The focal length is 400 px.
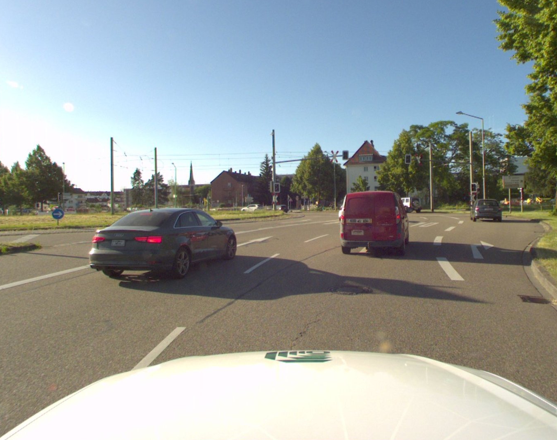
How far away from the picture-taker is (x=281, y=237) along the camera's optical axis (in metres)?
16.0

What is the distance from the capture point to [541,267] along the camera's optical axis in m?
7.97

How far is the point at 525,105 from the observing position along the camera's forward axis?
19.8 metres

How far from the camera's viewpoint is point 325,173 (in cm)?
7048

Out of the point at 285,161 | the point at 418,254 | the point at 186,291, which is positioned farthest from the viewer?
the point at 285,161

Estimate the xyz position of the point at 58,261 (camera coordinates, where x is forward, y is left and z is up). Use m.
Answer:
(10.63, 5.68, -1.04)

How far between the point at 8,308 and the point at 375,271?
21.4 feet

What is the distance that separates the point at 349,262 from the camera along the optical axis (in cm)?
986

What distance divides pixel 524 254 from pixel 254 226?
48.0 ft

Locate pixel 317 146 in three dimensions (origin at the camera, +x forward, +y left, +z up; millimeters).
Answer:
(72442, -7334, 13420)

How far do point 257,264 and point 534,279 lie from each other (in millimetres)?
5861

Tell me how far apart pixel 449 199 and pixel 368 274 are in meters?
60.9

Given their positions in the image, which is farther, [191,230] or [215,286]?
[191,230]

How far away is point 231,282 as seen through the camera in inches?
303

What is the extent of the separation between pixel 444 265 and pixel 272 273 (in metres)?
3.99

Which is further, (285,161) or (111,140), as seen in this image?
(111,140)

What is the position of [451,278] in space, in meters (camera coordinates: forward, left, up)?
(7.63, -3.35, -1.11)

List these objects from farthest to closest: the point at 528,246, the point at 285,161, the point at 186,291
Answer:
the point at 285,161, the point at 528,246, the point at 186,291

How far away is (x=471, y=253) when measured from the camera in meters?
11.0

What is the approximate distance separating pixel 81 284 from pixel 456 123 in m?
63.3

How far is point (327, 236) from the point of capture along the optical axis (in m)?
16.0

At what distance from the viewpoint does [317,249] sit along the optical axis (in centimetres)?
1223
